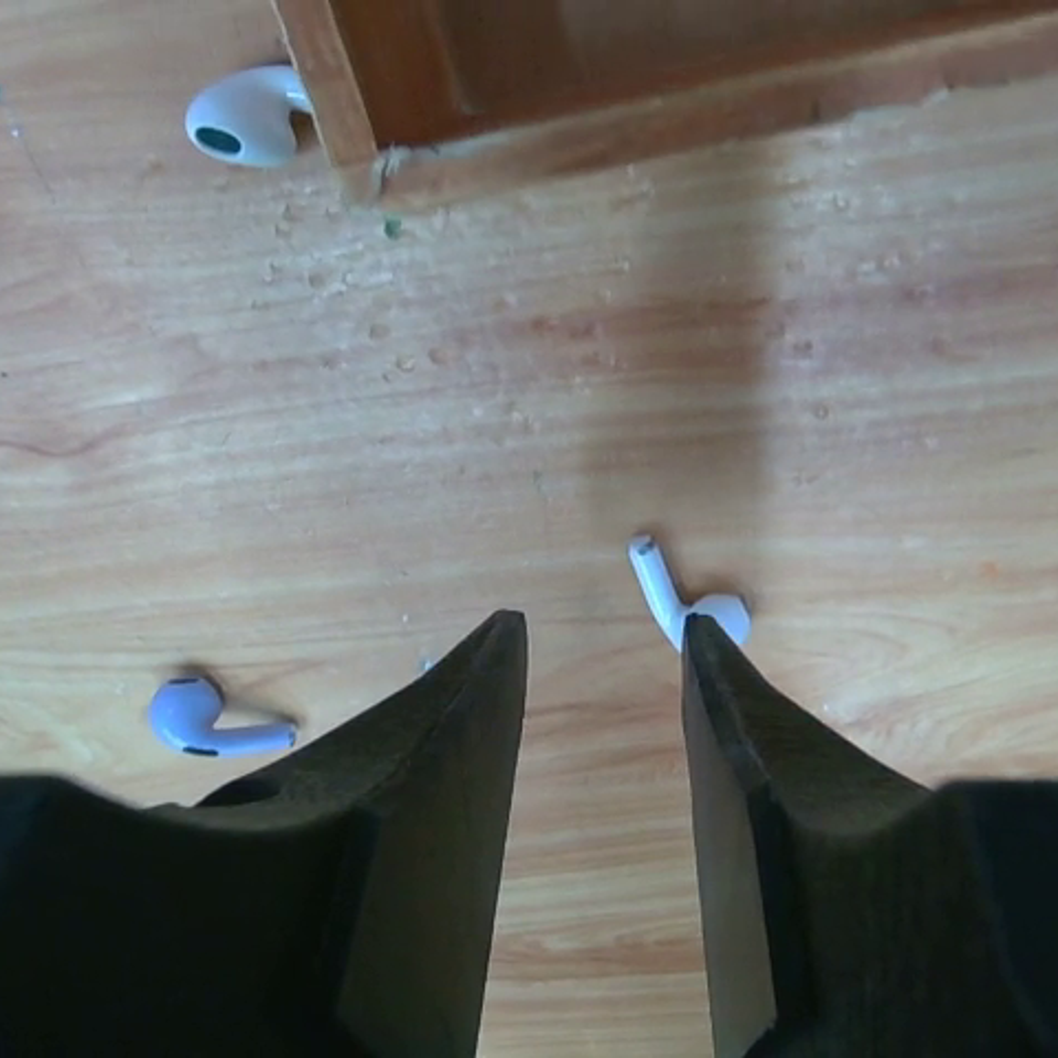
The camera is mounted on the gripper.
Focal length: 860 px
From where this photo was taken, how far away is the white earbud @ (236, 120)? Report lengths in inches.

I'd say 5.1 in.

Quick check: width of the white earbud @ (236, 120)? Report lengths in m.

About 0.015 m.

